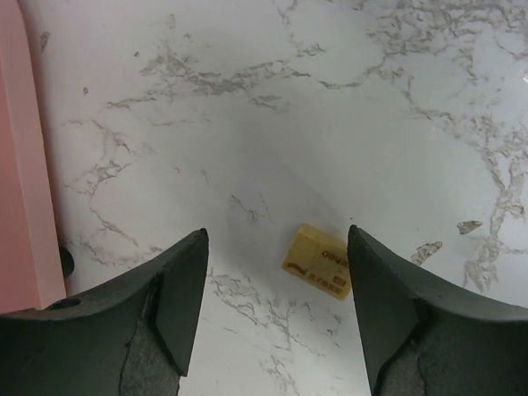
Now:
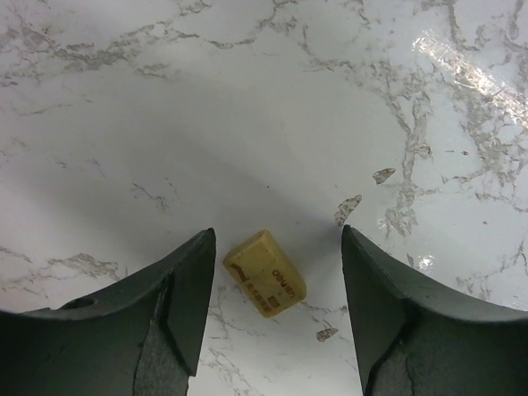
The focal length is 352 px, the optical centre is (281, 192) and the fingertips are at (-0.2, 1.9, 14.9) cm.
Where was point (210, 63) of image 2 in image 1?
[316, 100]
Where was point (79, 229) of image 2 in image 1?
[180, 226]
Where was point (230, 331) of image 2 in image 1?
[292, 344]
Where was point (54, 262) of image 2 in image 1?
[155, 250]
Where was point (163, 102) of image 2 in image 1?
[269, 129]
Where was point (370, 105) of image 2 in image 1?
[465, 157]
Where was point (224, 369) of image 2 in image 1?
[281, 378]
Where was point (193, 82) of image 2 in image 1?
[299, 115]
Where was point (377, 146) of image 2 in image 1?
[466, 197]
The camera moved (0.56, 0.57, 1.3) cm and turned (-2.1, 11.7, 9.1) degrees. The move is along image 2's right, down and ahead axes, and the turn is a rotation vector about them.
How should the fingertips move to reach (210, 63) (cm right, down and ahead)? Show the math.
Match in image 1: (316, 100)
Lens distortion: small
With the camera's turn undone = (316, 100) rotated by (2.1, -11.7, -9.1) degrees = (228, 87)
Parallax in y = 87 − 63 = 24 px
Pixels from centre = 87 − 192 = -105 px
Depth = (focal length × move down − pixels from centre × move ahead) ÷ parallax = (352 × 0.57 − (-105) × 1.3) ÷ 24 = (200.64 − (-136.5)) ÷ 24 = 337.14 ÷ 24 = 14.0 cm
Right of the camera = (x − centre x) × depth ÷ focal length = (210 − 281) × 14.0 ÷ 352 = -2.8 cm
Down from the camera = (y − centre y) × depth ÷ focal length = (63 − 192) × 14.0 ÷ 352 = -5.1 cm
From the fingertips = (right, down, depth) − fingertips = (-2.8, -5.1, 14.0) − (-0.2, 1.9, 14.9) = (-2.6, -7.0, -0.9) cm
Would the fingertips close on that exact spot? no
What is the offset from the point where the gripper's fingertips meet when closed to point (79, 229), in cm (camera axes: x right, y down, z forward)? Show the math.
Match in image 1: (180, 226)
Lens distortion: small, but the parallax is too slight for a reliable depth
Depth by eye ≈ 16.1 cm
Right of the camera ≈ -9.4 cm
Down from the camera ≈ 1.7 cm
From the fingertips = (right, down, depth) − fingertips = (-9.4, 1.7, 16.1) − (-0.2, 1.9, 14.9) = (-9.2, -0.2, 1.2) cm
Would the fingertips close on that exact spot? no
